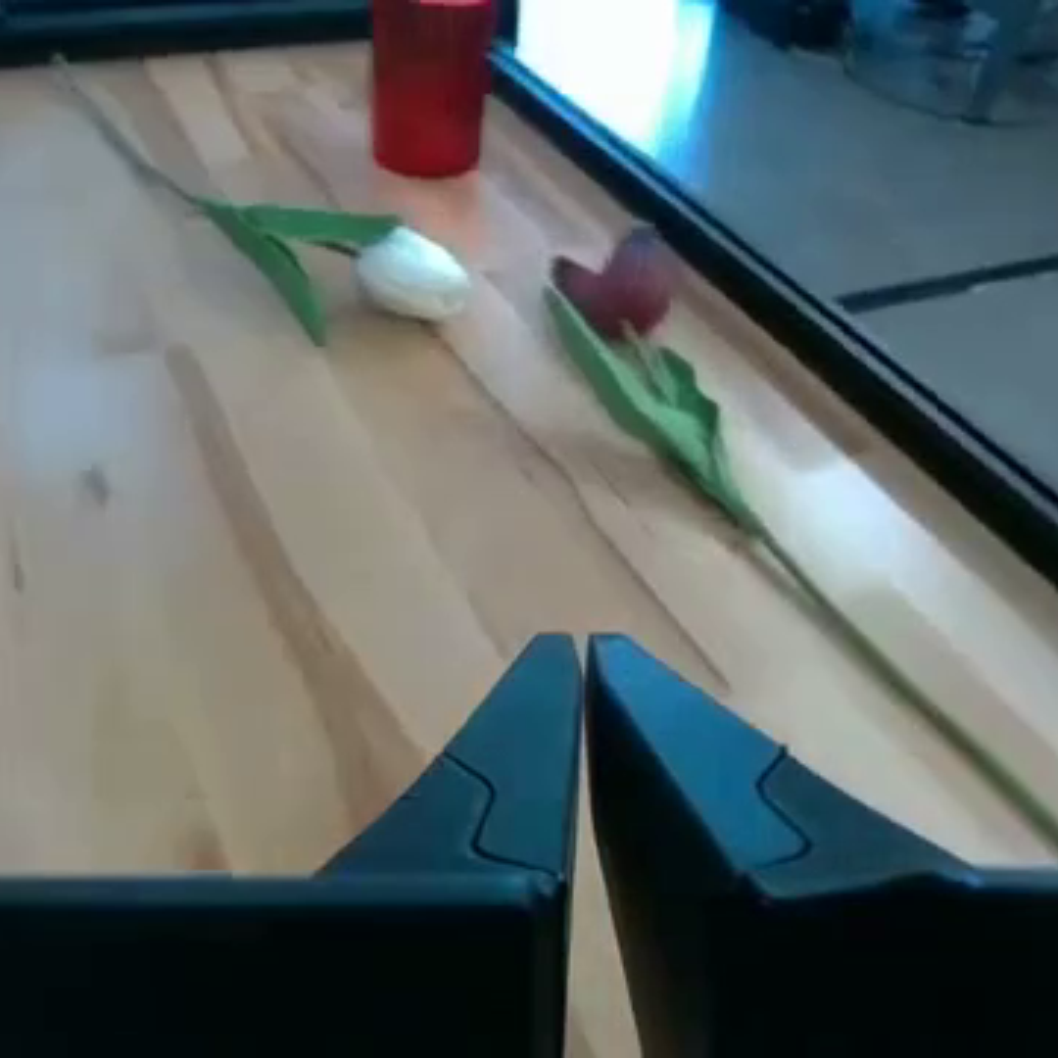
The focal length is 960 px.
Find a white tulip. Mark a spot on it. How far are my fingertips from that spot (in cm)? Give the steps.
Where the fingertips would meet: at (601, 682), depth: about 10.9 cm
White tulip: at (412, 280), depth: about 37.6 cm
Ahead = object depth - fingertip depth = 37.6 - 10.9 = 26.7 cm
Right of the fingertips: about -4.8 cm
Down from the fingertips: about -11.2 cm
Total distance = sqrt(ahead^2 + right^2 + down^2) = sqrt(26.7^2 + (-4.8)^2 + (-11.2)^2) = 29.3 cm
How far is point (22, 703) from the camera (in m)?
0.251
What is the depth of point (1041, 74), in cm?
302.3
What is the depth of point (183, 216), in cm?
43.7
